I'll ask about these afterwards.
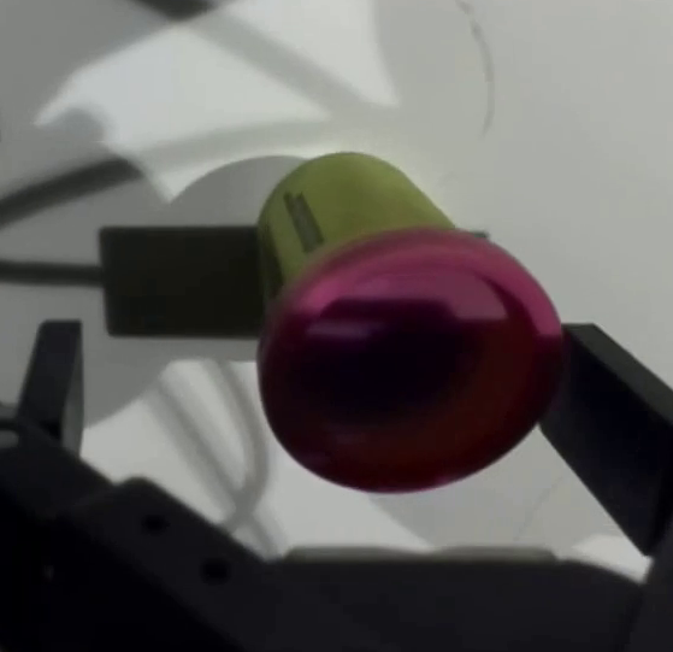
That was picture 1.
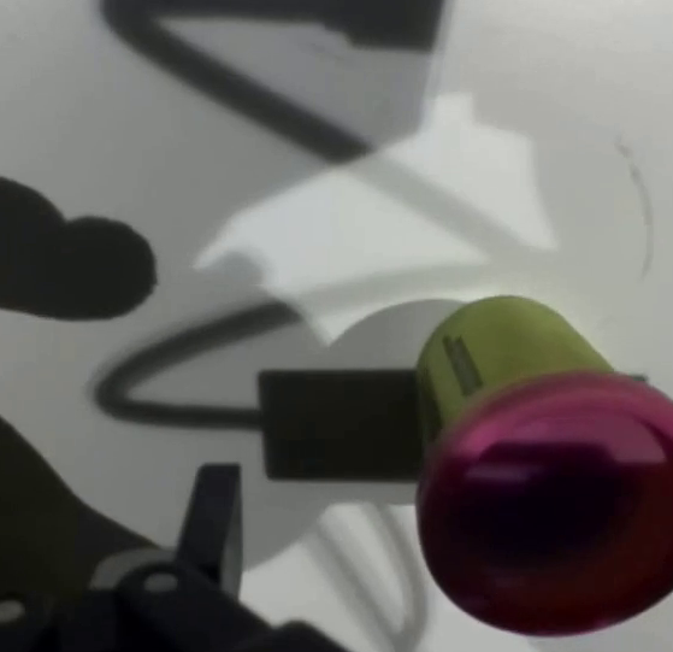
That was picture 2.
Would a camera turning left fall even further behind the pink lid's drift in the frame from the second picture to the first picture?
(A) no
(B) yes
A

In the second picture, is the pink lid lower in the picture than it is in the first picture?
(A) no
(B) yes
B

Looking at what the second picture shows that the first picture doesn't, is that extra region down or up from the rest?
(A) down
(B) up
B

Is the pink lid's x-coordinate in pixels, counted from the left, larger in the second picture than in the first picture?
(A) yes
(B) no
A

